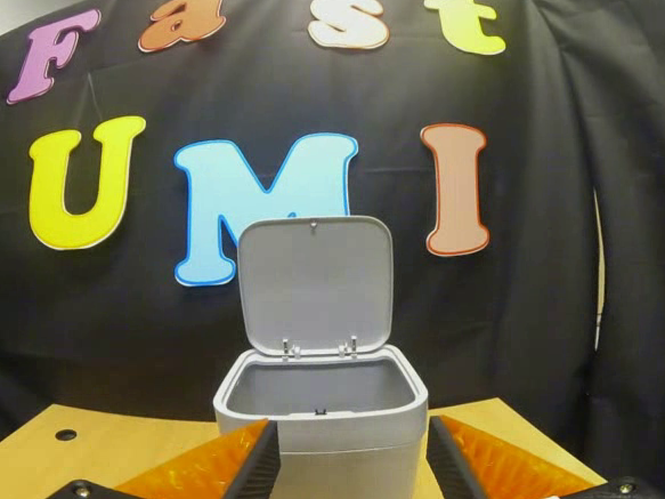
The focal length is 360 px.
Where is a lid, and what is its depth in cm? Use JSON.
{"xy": [314, 260], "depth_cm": 43.1}
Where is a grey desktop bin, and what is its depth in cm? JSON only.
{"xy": [324, 378], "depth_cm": 44.8}
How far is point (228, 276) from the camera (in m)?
0.616
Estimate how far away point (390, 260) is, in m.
0.439
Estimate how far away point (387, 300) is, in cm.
44.6
